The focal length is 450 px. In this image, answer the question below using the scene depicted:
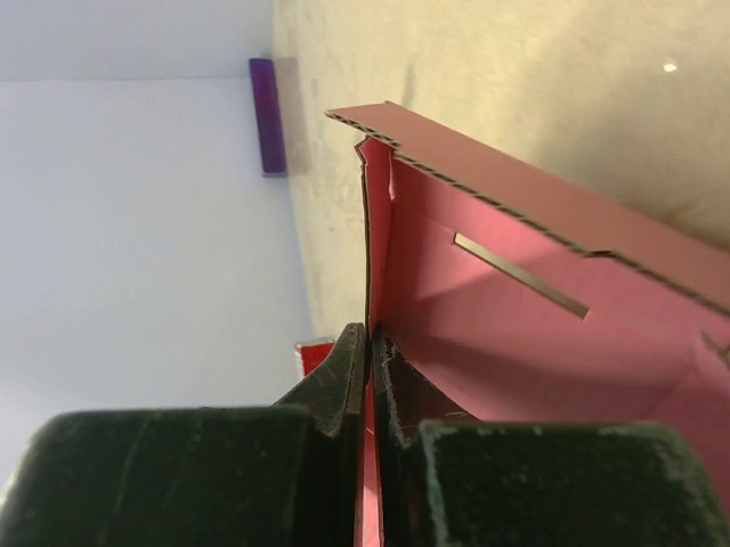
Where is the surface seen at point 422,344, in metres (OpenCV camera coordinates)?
(0.016, 0.021, 0.146)

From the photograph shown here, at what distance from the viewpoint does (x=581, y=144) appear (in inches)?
4.19

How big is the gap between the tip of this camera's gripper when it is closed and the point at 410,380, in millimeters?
55

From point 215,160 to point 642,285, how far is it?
788 mm

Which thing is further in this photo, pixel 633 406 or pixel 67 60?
pixel 67 60

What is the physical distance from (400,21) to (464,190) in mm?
151

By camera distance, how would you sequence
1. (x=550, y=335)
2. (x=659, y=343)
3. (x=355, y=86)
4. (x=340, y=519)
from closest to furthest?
1. (x=340, y=519)
2. (x=659, y=343)
3. (x=550, y=335)
4. (x=355, y=86)

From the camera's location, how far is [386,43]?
22.2cm

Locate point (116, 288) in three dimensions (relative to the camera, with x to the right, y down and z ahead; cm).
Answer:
(-41.4, 1.3, 71.6)

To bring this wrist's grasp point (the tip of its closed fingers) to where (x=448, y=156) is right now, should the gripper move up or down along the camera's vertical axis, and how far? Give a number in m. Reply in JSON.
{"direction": "up", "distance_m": 0.044}

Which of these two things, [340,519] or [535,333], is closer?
[340,519]

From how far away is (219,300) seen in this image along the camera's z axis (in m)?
0.750

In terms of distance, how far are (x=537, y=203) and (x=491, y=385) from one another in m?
0.066

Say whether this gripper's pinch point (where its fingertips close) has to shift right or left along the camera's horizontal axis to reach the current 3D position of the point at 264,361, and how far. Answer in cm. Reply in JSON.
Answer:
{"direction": "left", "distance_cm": 18.4}

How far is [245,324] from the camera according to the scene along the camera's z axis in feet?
2.477

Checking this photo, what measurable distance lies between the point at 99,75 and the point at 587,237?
2.888 ft

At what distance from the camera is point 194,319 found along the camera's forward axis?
2.419 ft

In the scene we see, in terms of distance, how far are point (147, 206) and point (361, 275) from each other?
549 millimetres

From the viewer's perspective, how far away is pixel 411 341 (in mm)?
147

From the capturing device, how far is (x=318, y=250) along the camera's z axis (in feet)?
1.766

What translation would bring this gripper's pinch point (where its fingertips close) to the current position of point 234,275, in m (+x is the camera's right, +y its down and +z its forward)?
(-0.235, -0.027, 0.610)

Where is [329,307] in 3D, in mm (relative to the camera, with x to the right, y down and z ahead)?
(-53, 31, 532)

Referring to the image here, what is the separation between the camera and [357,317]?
0.384 m

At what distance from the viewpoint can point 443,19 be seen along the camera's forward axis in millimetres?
162

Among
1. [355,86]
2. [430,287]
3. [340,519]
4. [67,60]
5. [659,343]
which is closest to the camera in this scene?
[340,519]

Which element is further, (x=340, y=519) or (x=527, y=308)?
(x=527, y=308)

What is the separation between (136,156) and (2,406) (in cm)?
43.4
